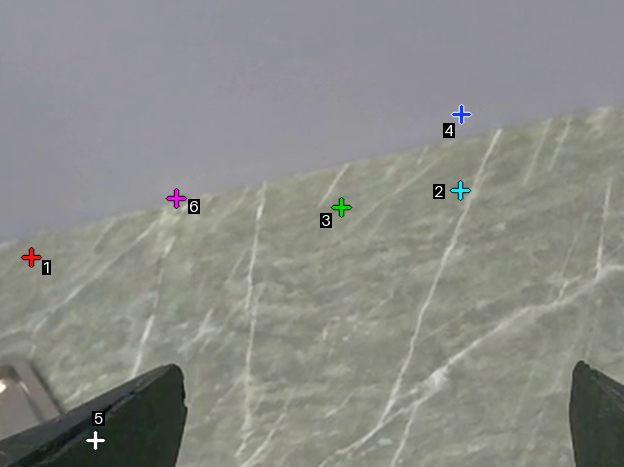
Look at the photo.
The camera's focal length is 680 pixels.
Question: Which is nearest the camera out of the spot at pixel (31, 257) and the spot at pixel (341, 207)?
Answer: spot at pixel (341, 207)

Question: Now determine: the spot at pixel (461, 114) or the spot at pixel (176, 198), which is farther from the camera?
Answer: spot at pixel (176, 198)

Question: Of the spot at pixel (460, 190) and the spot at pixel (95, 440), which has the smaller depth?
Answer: spot at pixel (95, 440)

